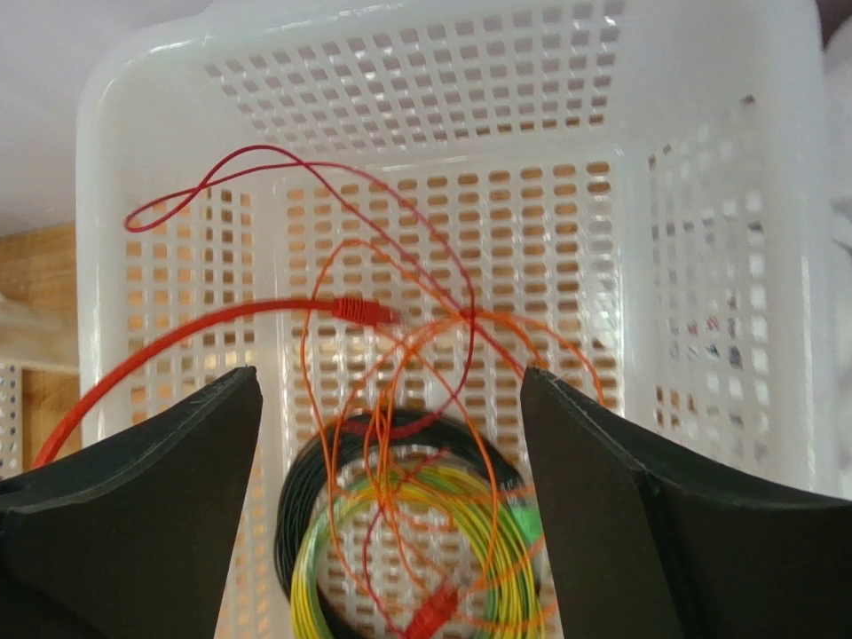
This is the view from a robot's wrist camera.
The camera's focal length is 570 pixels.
What's the spacing between the jaw tips and the red plug at column 435, row 613? Answer: approx 18.1 centimetres
